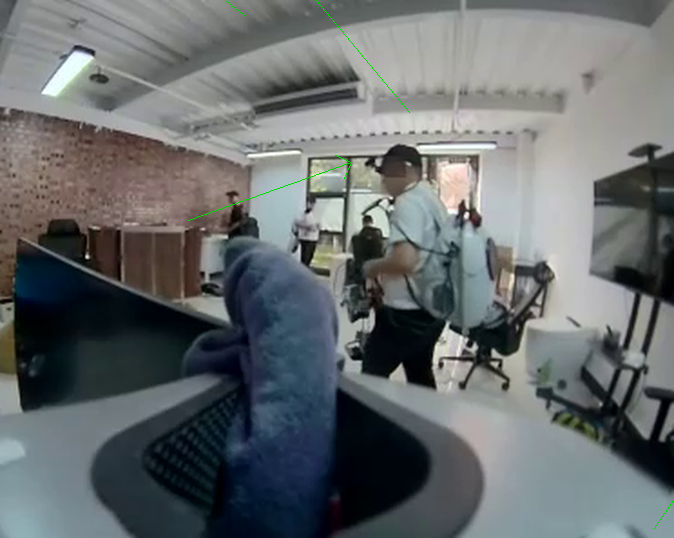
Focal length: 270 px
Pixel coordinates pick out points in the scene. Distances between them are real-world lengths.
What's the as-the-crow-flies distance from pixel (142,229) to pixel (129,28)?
1.97 m
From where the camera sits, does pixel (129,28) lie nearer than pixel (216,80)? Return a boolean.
True
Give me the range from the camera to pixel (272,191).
5.39 m
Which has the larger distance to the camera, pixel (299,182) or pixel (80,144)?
Pixel (299,182)
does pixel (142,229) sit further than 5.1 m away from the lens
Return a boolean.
False
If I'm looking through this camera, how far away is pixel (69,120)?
2.10 m
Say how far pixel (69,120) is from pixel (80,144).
0.35 m
